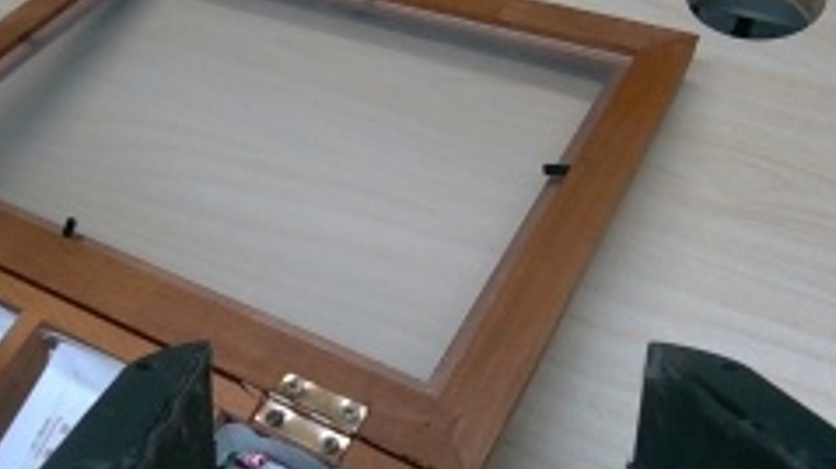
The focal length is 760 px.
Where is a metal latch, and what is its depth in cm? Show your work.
Pixel: (313, 414)
Endpoints: (270, 395), (352, 436)
Span in pixels = sqrt((352 - 270)**2 + (436 - 395)**2) = 92 px
Actual span ~ 2.3 cm
Depth = focal length * actual span / span in pixels = 760 * 2.3 / 92 = 19.0 cm
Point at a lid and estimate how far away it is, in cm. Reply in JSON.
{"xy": [292, 148], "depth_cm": 29.4}
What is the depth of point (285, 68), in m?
0.315
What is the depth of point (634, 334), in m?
0.238
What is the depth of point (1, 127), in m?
0.326
